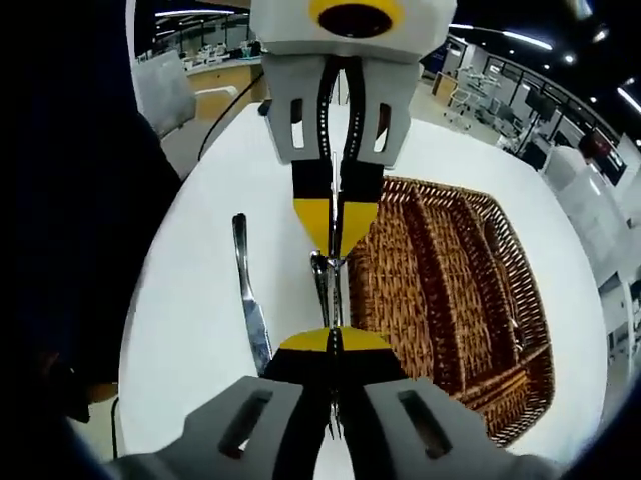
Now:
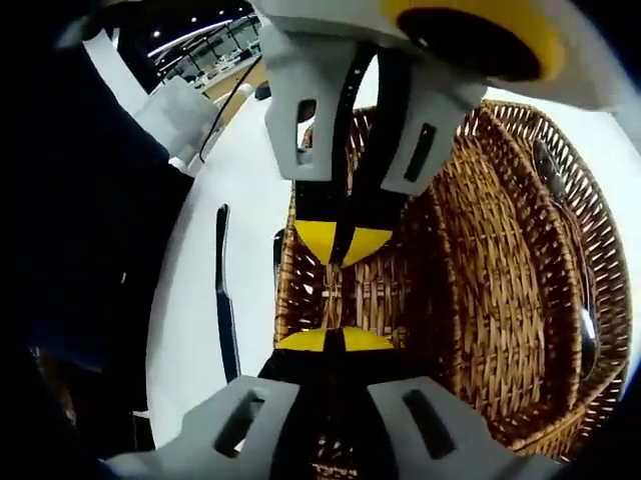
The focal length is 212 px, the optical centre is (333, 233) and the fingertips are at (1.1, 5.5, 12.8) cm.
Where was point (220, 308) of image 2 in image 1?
[249, 312]
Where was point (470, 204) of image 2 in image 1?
[443, 254]
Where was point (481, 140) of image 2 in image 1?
[451, 212]
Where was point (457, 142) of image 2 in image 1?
[435, 211]
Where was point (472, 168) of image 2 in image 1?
[444, 231]
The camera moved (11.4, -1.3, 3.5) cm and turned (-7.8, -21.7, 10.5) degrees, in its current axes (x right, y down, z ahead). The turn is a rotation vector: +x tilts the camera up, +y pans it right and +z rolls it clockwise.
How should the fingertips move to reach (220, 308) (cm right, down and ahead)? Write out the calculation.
In image 1: (249, 312)
Lens distortion: too large to triangulate
Depth ~ 17.2 cm
Right of the camera ~ -10.7 cm
Down from the camera ~ 7.2 cm
From the fingertips = (right, down, depth) - fingertips = (-10.7, 7.2, 17.2) - (1.1, 5.5, 12.8) = (-11.8, 1.7, 4.4) cm
Is that point where the fingertips would close? no
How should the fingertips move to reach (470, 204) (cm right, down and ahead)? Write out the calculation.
In image 1: (443, 254)
Lens distortion: noticeable, but triangulation still works here
Without the rotation = (443, 254) rotated by (7.8, 21.7, -10.5) degrees = (578, 190)
Disparity in x = 578 - 470 = 108 px
Pixels from centre = 578 - 333 = 245 px
Depth = (focal length * move right - pixels from centre * move ahead) / disparity = (212 * 11.4 - 245 * 3.5) / 108 = (2416.8 - 857.5) / 108 = 1559.3 / 108 = 14.4 cm
Right of the camera ~ 11.1 cm
Down from the camera ~ -2.4 cm
From the fingertips = (right, down, depth) - fingertips = (11.1, -2.4, 14.4) - (1.1, 5.5, 12.8) = (10.0, -7.9, 1.6) cm
Is that point where the fingertips would close? no
